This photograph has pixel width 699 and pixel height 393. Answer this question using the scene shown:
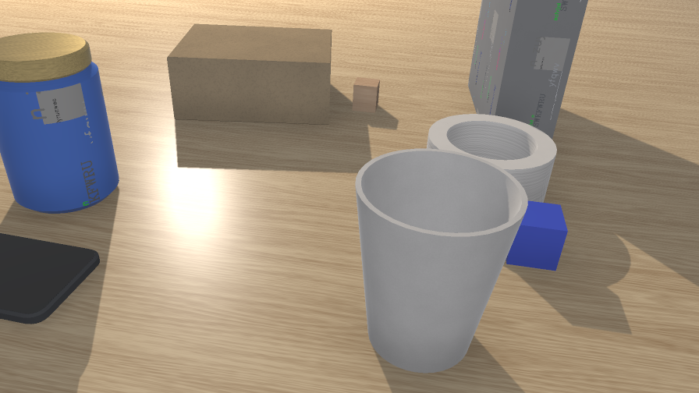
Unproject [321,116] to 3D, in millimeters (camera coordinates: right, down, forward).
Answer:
(-30, -85, 598)

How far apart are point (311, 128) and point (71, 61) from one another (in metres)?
0.254

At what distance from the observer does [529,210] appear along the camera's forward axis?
1.341ft

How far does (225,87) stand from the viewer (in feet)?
1.901

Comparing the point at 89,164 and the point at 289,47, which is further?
the point at 289,47

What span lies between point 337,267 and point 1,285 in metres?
0.214

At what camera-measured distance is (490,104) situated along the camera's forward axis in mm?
572

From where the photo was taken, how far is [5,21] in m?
0.877

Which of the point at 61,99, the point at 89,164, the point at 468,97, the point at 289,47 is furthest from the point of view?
the point at 468,97

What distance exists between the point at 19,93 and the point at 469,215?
30.7 centimetres

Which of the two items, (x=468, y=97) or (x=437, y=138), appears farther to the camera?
(x=468, y=97)

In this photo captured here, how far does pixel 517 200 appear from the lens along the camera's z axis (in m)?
0.294

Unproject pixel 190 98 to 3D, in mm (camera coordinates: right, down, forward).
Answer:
(-164, -101, 585)

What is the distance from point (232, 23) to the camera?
0.930 metres

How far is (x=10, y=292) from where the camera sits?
350mm

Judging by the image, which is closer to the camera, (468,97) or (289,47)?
(289,47)

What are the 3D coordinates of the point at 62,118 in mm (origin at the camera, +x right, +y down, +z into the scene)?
(-203, -55, 400)

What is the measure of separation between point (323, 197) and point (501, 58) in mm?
220

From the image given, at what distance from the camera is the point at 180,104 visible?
0.588 m

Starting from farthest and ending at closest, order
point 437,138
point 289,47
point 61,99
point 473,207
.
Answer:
point 289,47
point 437,138
point 61,99
point 473,207

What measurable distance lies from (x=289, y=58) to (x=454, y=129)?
188 millimetres

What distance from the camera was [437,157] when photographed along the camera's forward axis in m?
0.329

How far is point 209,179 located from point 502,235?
0.302 m
